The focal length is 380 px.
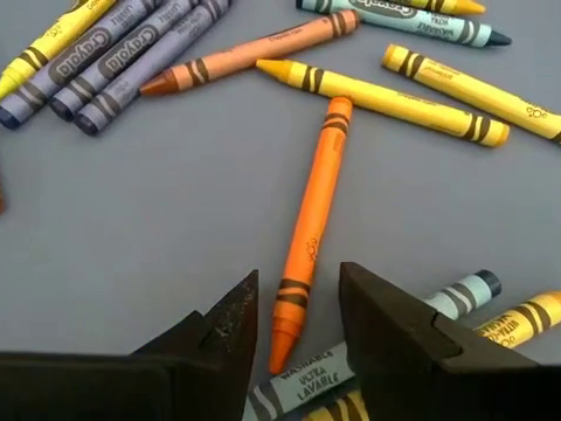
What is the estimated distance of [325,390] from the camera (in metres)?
0.10

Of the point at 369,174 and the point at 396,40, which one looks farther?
the point at 396,40

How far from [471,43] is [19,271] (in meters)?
0.19

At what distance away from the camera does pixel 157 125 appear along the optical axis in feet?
0.43

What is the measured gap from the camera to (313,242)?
0.367ft

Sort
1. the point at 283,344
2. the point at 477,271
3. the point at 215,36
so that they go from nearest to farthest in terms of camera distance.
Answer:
1. the point at 283,344
2. the point at 477,271
3. the point at 215,36

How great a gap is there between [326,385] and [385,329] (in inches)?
1.34

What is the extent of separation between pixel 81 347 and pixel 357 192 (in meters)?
0.10

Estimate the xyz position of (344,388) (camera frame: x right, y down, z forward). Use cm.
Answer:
(1.7, 4.8, 10.1)

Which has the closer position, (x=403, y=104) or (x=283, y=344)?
(x=283, y=344)

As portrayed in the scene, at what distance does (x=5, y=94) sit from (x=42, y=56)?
19 millimetres

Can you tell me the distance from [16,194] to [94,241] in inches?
1.21

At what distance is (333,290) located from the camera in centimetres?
11.3

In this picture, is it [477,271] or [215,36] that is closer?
[477,271]

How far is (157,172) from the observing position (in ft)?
0.40

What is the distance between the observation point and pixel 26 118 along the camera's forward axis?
0.409ft

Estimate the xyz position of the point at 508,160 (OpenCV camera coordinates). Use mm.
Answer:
(82, -18, 140)

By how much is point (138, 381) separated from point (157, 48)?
0.13 m

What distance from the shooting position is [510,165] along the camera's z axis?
0.14m

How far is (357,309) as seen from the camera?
0.301 feet

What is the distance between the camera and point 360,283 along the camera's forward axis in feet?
0.30

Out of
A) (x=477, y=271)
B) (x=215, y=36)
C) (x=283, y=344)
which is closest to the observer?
(x=283, y=344)

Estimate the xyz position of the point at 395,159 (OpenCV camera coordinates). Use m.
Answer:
(0.040, -0.018, 0.135)
